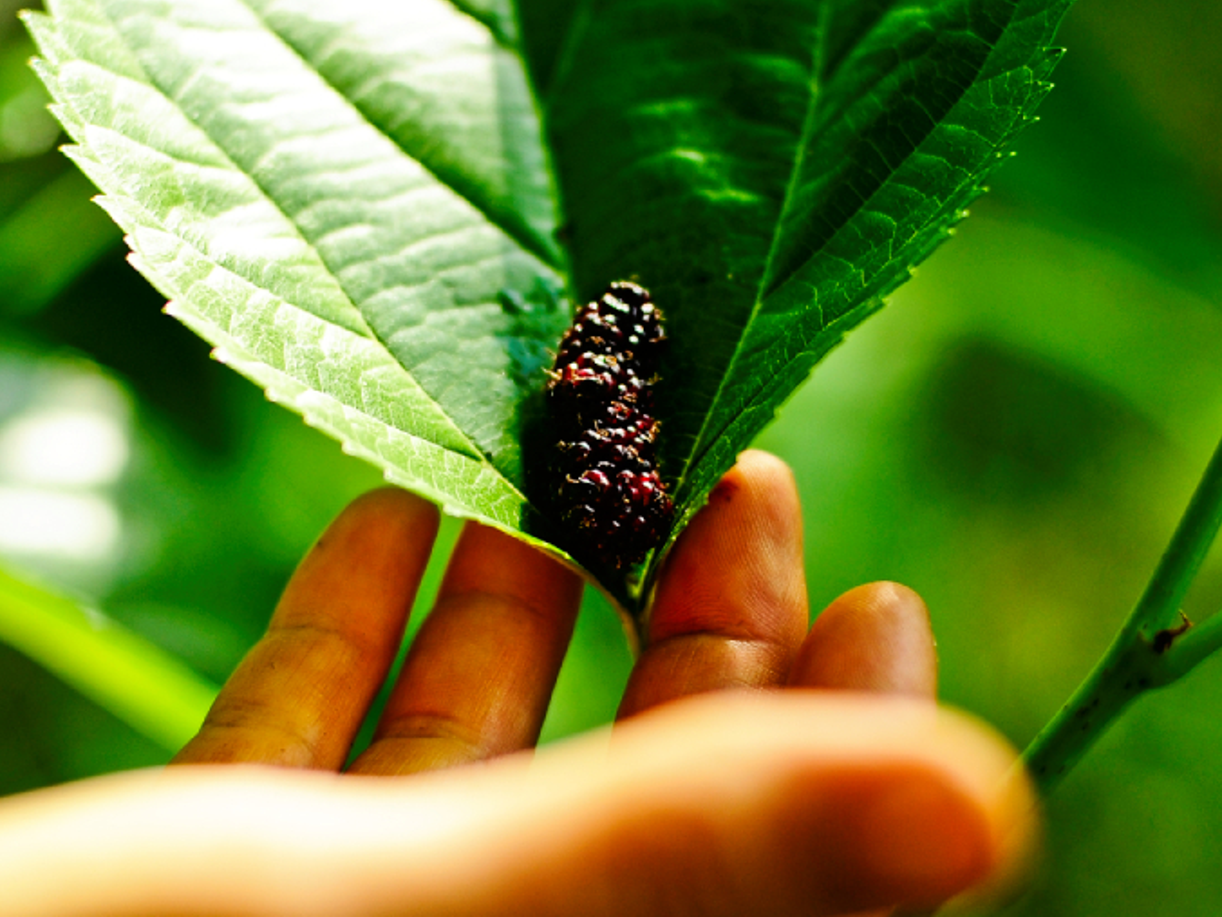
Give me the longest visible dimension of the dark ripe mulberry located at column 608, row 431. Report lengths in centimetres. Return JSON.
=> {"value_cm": 2.7}
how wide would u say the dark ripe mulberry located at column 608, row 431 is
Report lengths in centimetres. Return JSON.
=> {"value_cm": 1.0}
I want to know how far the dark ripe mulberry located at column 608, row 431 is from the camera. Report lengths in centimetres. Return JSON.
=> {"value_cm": 13.2}
